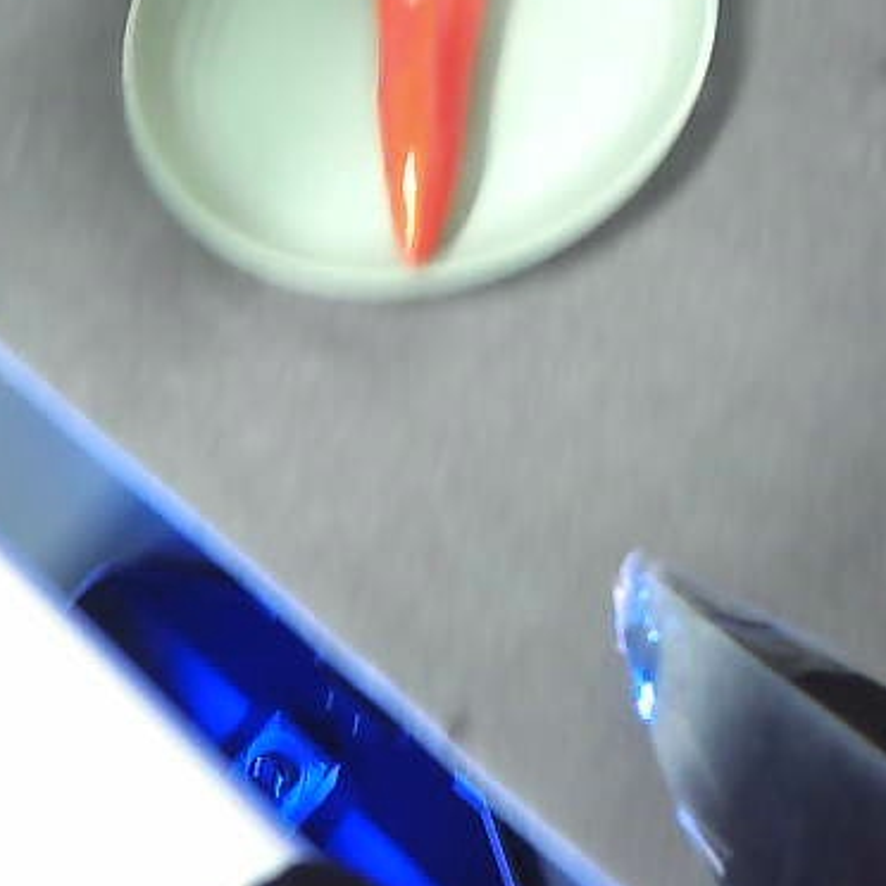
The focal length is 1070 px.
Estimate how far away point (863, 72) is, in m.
0.343
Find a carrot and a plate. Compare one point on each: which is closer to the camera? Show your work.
Carrot: pixel (432, 34), depth ≈ 34.4 cm
Plate: pixel (229, 75), depth ≈ 39.7 cm
Compare the depths: 34.4 < 39.7
Closer: carrot
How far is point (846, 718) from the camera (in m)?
0.092
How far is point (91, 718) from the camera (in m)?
0.333
